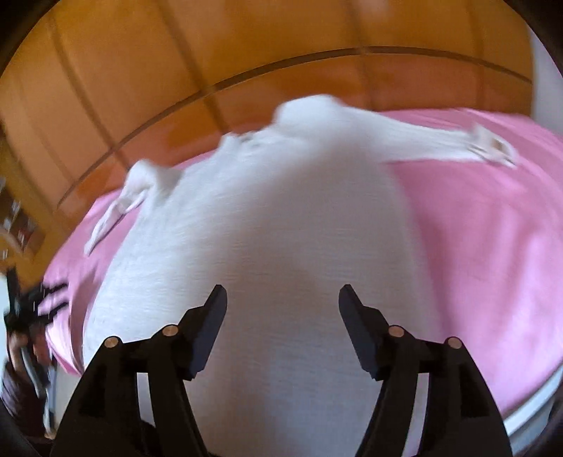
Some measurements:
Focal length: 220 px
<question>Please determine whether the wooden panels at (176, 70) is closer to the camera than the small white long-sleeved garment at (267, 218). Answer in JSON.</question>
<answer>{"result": false}</answer>
